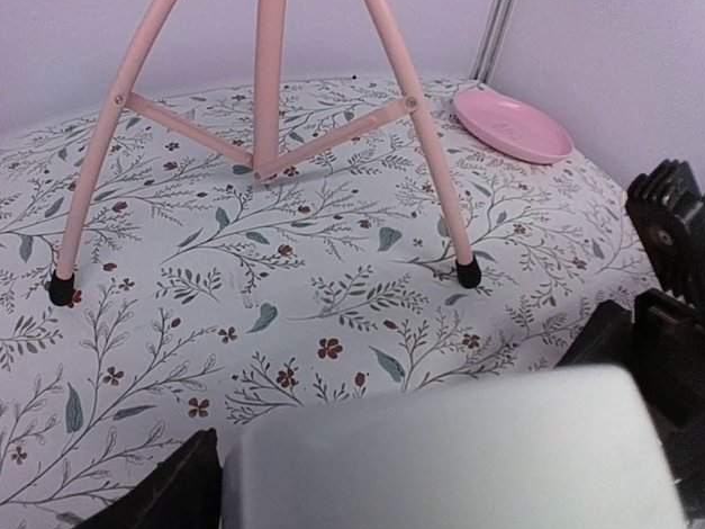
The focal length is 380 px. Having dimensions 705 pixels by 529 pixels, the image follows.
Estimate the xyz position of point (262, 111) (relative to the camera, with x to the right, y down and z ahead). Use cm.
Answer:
(-6.6, -11.2, 26.2)

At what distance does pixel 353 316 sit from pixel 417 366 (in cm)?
5.7

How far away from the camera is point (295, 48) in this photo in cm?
53.1

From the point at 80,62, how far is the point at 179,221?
12.94 inches

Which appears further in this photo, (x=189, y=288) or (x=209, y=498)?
(x=189, y=288)

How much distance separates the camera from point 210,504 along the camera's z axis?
7.8 centimetres

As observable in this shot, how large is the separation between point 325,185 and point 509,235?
7.53 inches

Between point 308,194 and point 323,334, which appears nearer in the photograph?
point 323,334

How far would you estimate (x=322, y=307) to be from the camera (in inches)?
10.67

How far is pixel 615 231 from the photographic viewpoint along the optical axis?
413 millimetres

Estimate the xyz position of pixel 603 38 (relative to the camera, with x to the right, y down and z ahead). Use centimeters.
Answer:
(42.9, -38.2, 47.9)

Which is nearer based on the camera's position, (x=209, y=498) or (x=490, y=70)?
(x=209, y=498)

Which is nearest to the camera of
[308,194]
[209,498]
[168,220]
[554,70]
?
[209,498]

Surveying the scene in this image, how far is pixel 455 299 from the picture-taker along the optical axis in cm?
29.6

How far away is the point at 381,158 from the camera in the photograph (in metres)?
0.420

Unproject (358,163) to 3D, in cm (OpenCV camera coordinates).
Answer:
(0.6, -10.8, 40.4)

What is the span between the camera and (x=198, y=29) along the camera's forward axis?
1.435 ft

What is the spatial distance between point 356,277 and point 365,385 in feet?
0.295

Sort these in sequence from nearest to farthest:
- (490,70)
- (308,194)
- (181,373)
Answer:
(181,373) < (308,194) < (490,70)

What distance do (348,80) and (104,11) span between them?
38.8 centimetres

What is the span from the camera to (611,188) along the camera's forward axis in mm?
491

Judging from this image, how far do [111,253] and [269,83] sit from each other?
18.3 centimetres

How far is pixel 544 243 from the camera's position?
0.366 meters
